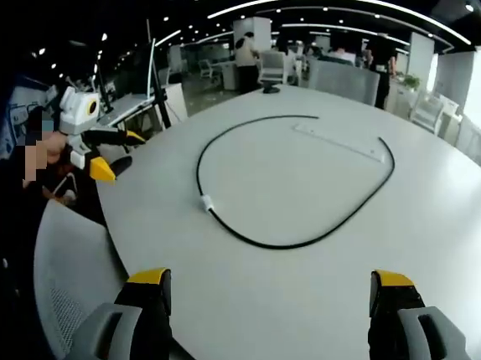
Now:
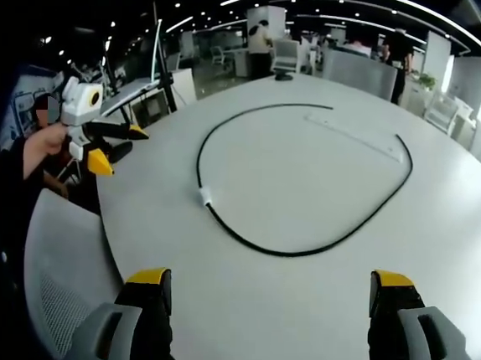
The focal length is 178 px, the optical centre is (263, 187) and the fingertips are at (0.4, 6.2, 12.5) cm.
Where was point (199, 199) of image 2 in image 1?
[201, 205]
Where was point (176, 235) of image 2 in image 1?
[181, 238]
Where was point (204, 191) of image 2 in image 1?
[205, 198]
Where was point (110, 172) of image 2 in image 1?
[112, 178]
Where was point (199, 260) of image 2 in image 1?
[204, 259]
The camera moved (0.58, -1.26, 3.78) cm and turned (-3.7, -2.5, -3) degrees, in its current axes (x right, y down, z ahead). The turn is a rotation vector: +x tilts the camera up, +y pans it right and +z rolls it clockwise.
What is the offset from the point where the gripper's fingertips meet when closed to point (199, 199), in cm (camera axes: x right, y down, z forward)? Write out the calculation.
Same point in image 1: (201, 205)
Lens distortion: small
Corrected for the turn = (201, 205) rotated by (3.7, 2.5, 3) degrees = (209, 190)
Disparity in x = 209 - 199 = 10 px
Pixels from centre = 209 - 263 = -54 px
Depth = (focal length * move right - pixels from centre * move ahead) / disparity = (178 * 0.58 - (-54) * 3.78) / 10 = (103.24 - (-204.12)) / 10 = 307.36 / 10 = 30.7 cm
Right of the camera: about -11.5 cm
Down from the camera: about 2.1 cm
Offset = (right, down, depth) - fingertips = (-11.5, 2.1, 30.7) - (0.4, 6.2, 12.5) = (-11.9, -4.1, 18.2) cm
Between the fingers? no
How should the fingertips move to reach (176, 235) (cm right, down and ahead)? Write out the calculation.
Same point in image 1: (181, 238)
Lens distortion: too large to triangulate
Estimated depth: about 25.0 cm
Right of the camera: about -13.6 cm
Down from the camera: about 7.5 cm
Offset = (right, down, depth) - fingertips = (-13.6, 7.5, 25.0) - (0.4, 6.2, 12.5) = (-14.0, 1.3, 12.5) cm
Between the fingers? no
